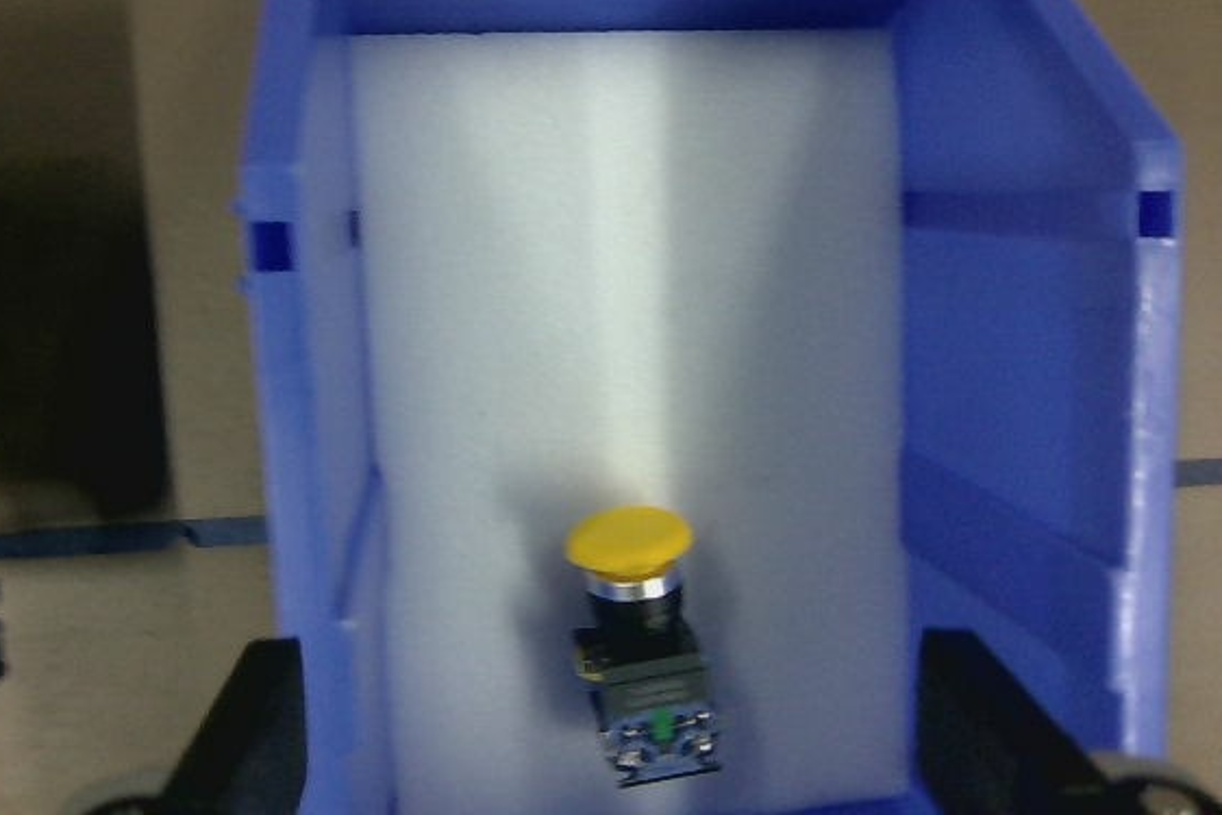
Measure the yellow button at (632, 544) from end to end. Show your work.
Real size ≈ 3.8 cm
Edge pixels: (566, 544), (690, 544)
Size in pixels = 690 − 566 = 124 px
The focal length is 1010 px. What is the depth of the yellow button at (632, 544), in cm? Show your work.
Distance = focal length × real size / size in pixels = 1010 × 3.8 / 124 = 31.0 cm
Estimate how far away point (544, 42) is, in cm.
31.6
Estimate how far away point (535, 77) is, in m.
0.316
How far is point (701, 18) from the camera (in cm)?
31.4
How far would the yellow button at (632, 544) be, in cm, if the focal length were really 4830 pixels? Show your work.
Distance = focal length × real size / size in pixels = 4830 × 3.8 / 124 = 148.0 cm
